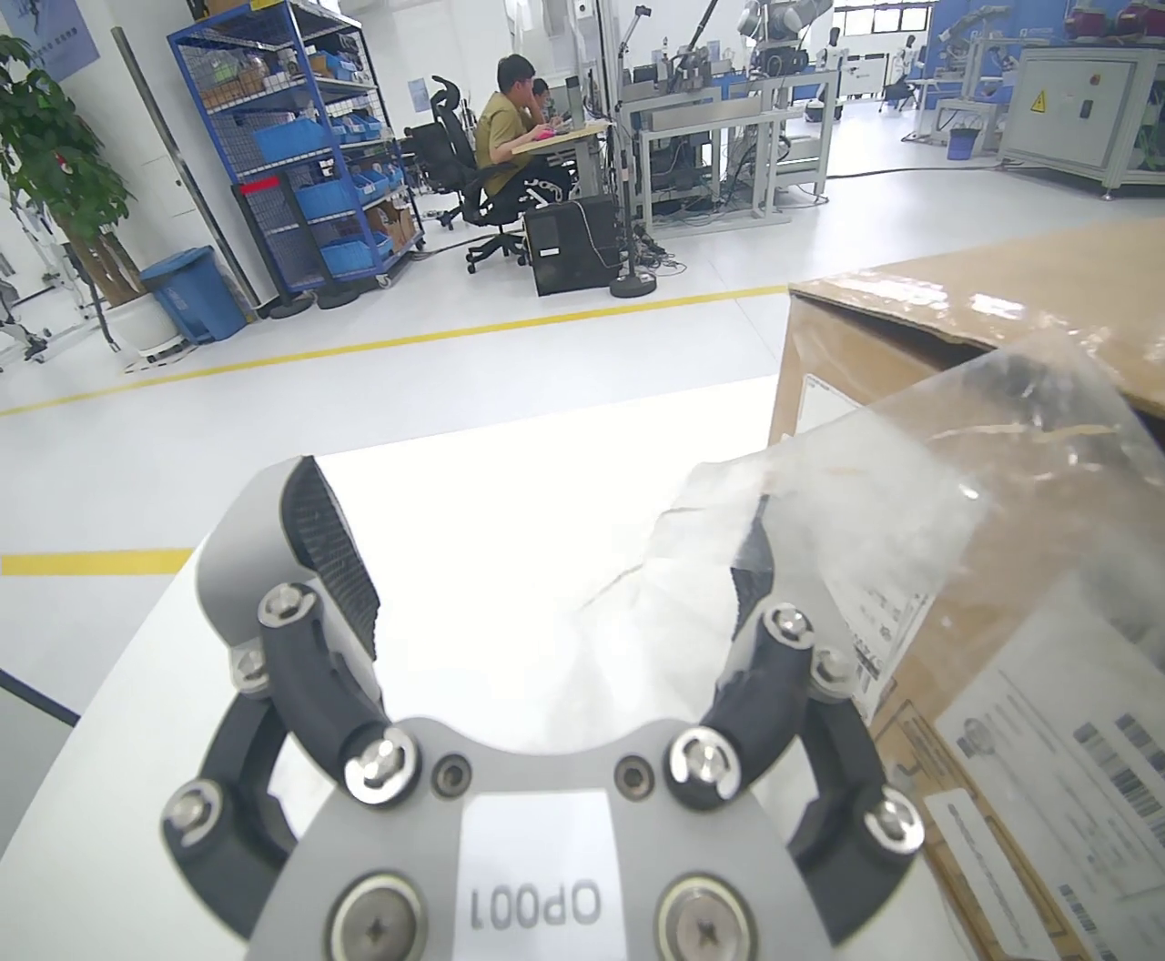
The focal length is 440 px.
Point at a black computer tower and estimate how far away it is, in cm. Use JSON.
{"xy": [572, 238], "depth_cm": 237.0}
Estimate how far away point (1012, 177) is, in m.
3.01
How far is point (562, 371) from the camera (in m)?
1.85
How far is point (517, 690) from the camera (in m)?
0.23
